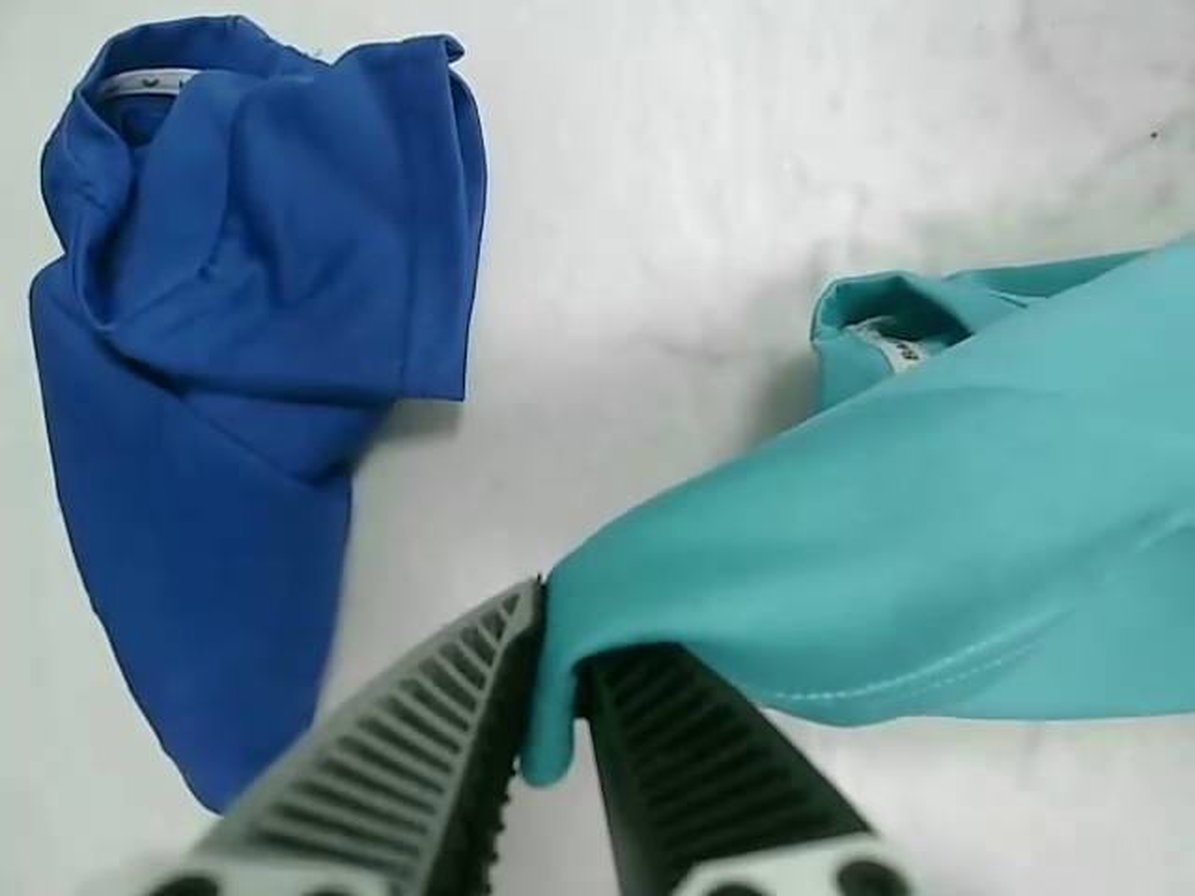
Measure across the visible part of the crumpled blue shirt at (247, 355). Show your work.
Real size: about 23.2 cm
Endpoints: (206, 804), (276, 42)
Apparent size = sqrt((276 - 206)^2 + (804 - 42)^2) = 765 px
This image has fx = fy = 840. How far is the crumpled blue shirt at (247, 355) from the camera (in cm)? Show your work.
Depth = focal length * real size / apparent size = 840 * 23.2 / 765 = 25.5 cm
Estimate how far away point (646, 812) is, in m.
0.09
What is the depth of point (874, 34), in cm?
22.0
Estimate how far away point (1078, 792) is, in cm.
20.2
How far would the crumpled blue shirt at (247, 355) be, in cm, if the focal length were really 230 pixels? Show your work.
Depth = focal length * real size / apparent size = 230 * 23.2 / 765 = 7.0 cm
